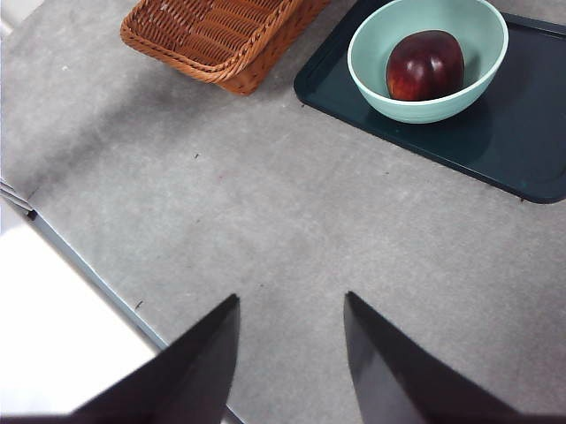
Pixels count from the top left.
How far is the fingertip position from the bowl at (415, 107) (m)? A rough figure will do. 0.22 meters
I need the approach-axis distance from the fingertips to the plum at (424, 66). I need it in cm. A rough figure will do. 23 centimeters
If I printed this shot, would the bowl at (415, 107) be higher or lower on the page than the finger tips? Higher
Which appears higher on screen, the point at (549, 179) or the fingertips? The point at (549, 179)
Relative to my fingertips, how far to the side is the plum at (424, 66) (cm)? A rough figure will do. Right 10 centimeters
